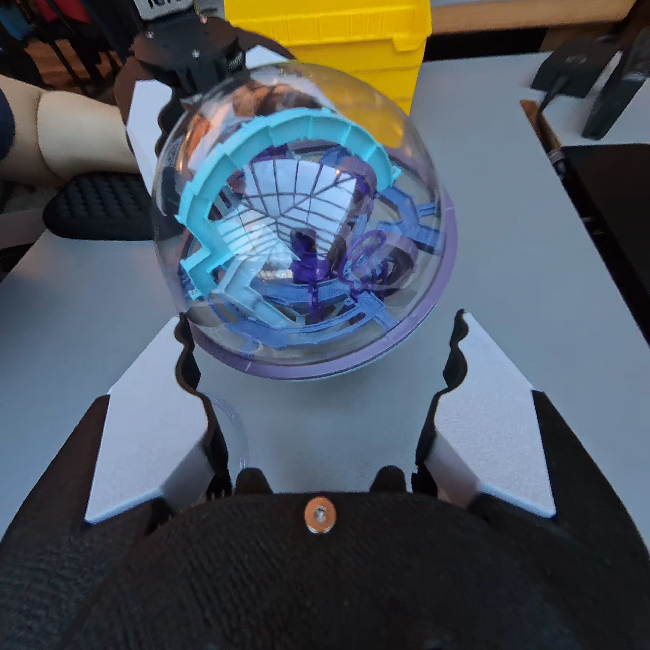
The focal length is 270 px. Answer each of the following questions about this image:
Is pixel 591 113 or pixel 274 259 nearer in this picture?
pixel 274 259

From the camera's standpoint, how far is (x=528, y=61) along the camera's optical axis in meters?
0.432

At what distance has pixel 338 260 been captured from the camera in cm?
11.1

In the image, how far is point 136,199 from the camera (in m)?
0.308

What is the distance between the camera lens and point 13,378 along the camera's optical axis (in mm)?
226

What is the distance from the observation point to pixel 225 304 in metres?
0.116

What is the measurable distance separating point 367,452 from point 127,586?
15.3cm

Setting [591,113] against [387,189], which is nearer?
[387,189]

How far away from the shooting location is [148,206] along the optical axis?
0.300 m

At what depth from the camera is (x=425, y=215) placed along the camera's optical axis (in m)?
0.119

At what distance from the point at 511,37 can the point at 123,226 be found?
27.43 inches

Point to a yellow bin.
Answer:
[327, 35]

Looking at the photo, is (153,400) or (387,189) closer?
(153,400)

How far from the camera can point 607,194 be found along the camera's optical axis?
0.273 metres

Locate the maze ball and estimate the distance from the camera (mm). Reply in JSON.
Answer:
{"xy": [302, 225], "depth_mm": 109}

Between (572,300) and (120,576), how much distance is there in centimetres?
29.5

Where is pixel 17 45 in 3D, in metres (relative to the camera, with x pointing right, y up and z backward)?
(-1.701, 1.544, -1.506)

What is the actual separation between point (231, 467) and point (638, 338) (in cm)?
30.3

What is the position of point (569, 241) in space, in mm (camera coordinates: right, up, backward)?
(223, 76, -248)
